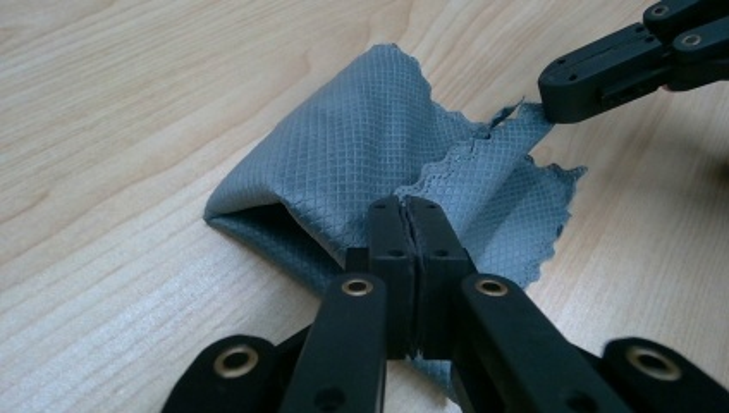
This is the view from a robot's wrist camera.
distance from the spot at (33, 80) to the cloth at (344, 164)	155 mm
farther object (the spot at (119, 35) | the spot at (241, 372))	the spot at (119, 35)
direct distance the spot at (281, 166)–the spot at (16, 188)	108 mm
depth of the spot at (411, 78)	170 mm
